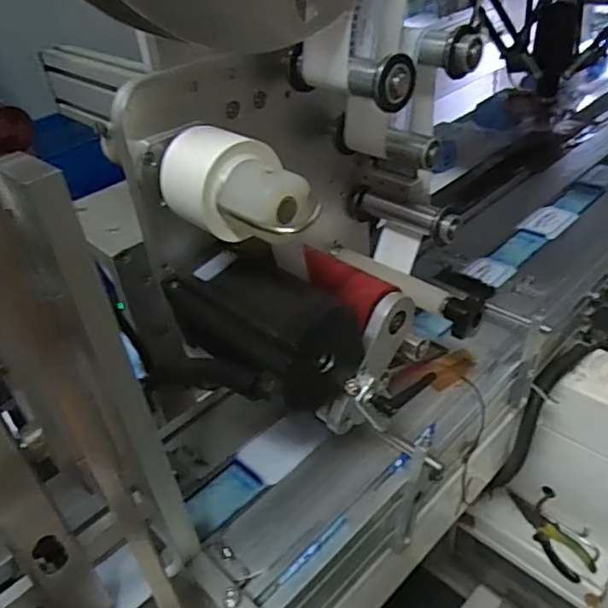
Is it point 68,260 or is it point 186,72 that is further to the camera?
point 186,72

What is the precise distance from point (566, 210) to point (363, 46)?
2.017ft

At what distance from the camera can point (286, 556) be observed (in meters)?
0.544

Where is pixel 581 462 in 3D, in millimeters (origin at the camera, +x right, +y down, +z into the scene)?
(399, 227, 853)

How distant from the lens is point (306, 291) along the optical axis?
0.483 m

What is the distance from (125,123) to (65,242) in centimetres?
15.4

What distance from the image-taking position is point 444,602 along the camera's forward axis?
1.503m

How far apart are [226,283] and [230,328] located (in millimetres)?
45

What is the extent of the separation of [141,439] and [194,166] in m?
0.203

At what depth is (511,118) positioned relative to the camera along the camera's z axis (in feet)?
4.268

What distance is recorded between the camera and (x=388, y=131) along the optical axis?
53.8cm

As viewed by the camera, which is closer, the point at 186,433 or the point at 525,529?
the point at 186,433

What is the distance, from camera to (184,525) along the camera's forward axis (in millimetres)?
486

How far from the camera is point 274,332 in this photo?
446 millimetres

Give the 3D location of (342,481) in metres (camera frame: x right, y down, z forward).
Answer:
(0.040, 0.182, 0.611)

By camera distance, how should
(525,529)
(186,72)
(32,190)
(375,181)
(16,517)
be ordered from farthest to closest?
(525,529), (375,181), (186,72), (16,517), (32,190)

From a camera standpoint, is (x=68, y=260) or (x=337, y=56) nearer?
(x=68, y=260)

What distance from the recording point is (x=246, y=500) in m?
0.592

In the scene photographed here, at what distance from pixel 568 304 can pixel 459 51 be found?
431mm

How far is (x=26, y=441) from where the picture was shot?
18.86 inches

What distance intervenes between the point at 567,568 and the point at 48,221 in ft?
2.863

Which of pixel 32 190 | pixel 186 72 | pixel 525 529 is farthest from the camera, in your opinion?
pixel 525 529

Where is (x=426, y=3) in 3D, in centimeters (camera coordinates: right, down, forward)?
(41.9, -102.6, 202.9)
